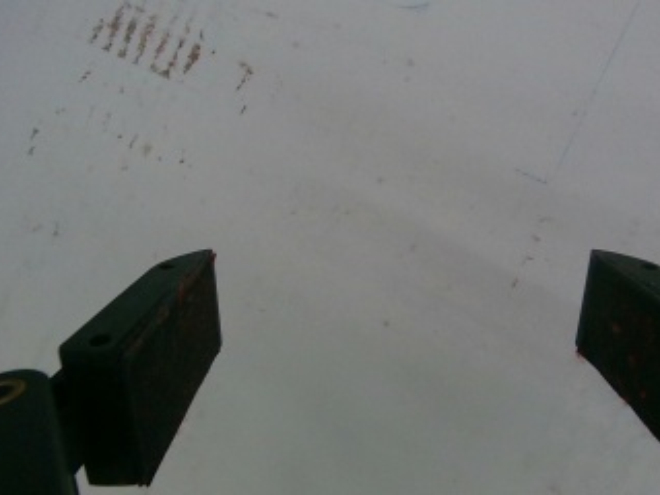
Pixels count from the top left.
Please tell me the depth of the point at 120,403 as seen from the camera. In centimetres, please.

6.7

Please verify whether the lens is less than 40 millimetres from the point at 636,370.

No

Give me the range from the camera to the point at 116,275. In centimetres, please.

26.1

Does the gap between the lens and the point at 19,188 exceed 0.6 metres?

No

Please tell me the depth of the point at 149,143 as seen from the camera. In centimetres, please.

26.6

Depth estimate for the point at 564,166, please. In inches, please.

8.0

